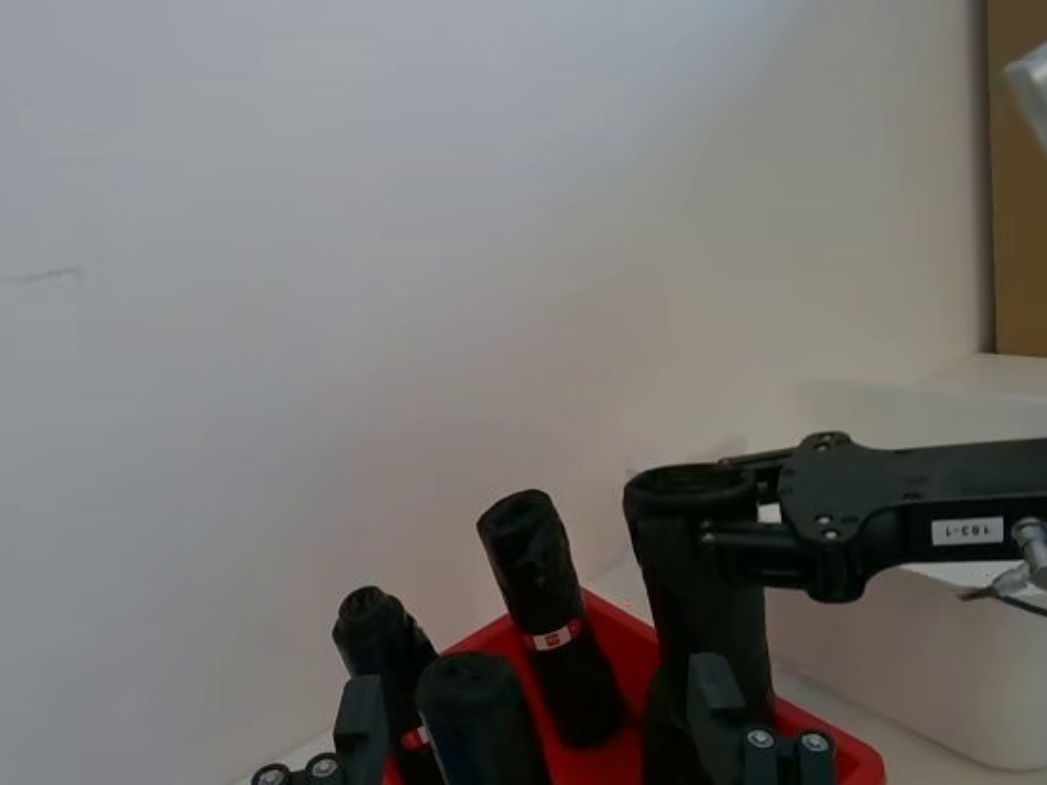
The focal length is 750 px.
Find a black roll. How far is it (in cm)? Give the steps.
Position in the image: (522, 531)
Edges: (521, 631), (583, 608)
Size in pixels = √((583 − 521)² + (631 − 608)²) = 66 px
Actual size ≈ 3.7 cm
Depth = focal length × actual size ÷ size in pixels = 750 × 3.7 ÷ 66 = 42.0 cm
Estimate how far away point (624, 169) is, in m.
0.581
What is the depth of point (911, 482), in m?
0.258
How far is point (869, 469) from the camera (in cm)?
27.3
